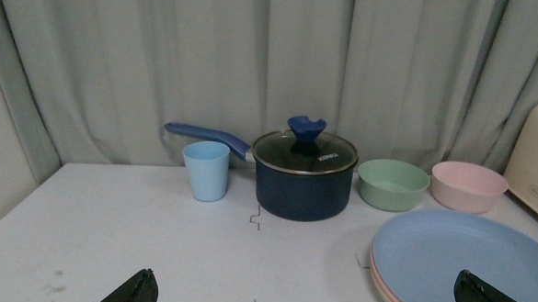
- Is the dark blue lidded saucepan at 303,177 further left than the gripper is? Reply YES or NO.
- NO
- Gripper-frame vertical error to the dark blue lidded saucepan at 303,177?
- The TCP, moving up or down in gripper coordinates to center on the dark blue lidded saucepan at 303,177, needs to go 17.3 centimeters down.
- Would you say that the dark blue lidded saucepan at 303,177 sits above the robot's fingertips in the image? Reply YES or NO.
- YES.
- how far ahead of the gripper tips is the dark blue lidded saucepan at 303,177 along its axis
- The dark blue lidded saucepan at 303,177 is 39.6 centimeters ahead.
